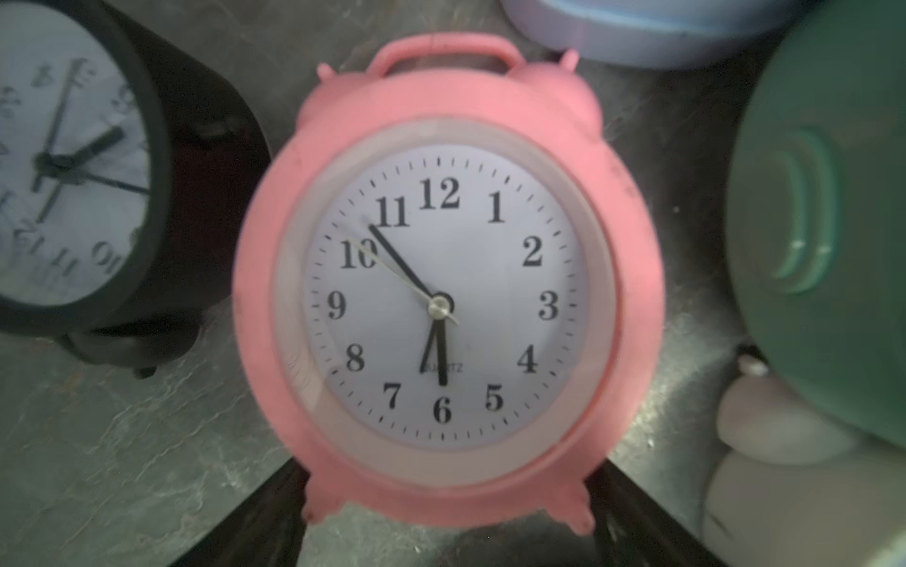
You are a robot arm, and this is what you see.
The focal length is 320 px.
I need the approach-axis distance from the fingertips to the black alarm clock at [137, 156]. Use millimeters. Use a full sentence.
The forward distance from the fingertips along the gripper's axis to the black alarm clock at [137, 156] is 35 mm.
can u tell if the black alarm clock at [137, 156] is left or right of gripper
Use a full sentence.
Relative to the end effector, the black alarm clock at [137, 156] falls on the left.
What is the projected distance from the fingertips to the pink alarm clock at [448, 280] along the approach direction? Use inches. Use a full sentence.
Depth-wise, along the approach, the pink alarm clock at [448, 280] lies in front of the fingers by 0.5 in.
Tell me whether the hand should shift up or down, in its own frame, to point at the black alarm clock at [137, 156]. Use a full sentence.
For pointing at the black alarm clock at [137, 156], the required vertical shift in the gripper's own frame is up.
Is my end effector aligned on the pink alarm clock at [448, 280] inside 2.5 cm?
no
